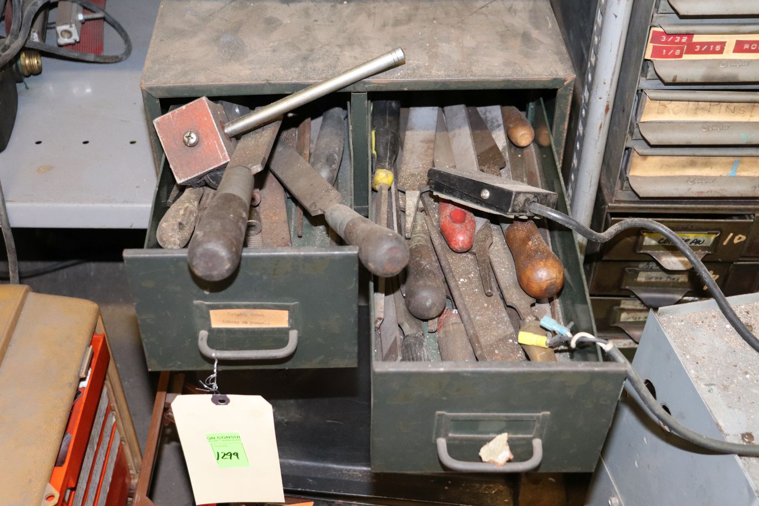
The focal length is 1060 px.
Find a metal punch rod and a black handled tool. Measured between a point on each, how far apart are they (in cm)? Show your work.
Metal punch rod: at (315, 92), depth ≈ 85.9 cm
Black handled tool: at (230, 208), depth ≈ 74.9 cm
Gap across the image ≈ 11.2 cm
Depth gap = 85.9 - 74.9 = 11.0 cm
Straight-line distance = √(gap across the image² + depth gap²) = √(11.2² + 11.0²) = 15.7 cm
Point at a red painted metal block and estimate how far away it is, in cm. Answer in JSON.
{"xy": [206, 139], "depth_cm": 85.9}
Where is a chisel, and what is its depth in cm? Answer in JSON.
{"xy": [473, 298], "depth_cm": 86.7}
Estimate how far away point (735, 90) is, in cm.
90.9
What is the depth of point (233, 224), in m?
0.734
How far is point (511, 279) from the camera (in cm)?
87.8
